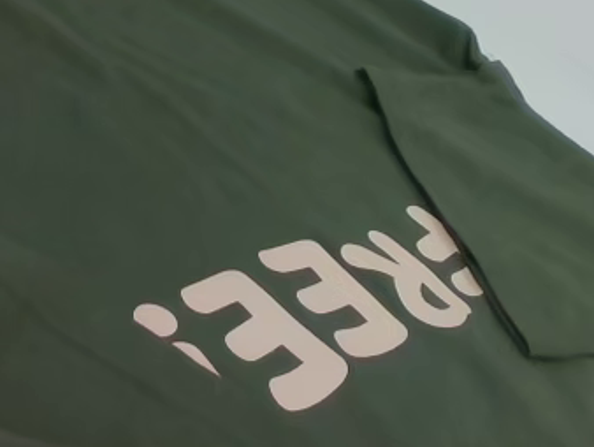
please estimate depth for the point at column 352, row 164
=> 440 mm.
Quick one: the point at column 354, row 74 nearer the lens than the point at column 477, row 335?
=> No.
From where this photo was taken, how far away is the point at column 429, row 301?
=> 387 mm.
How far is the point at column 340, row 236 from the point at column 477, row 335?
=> 61 mm.
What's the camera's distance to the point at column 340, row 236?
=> 394 mm.
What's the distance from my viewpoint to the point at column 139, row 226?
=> 347 mm.
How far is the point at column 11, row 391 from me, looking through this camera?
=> 271 mm.
